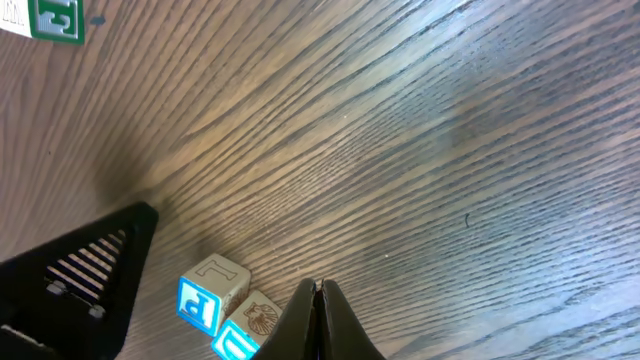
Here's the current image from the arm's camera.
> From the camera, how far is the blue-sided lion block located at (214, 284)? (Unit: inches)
7.3 in
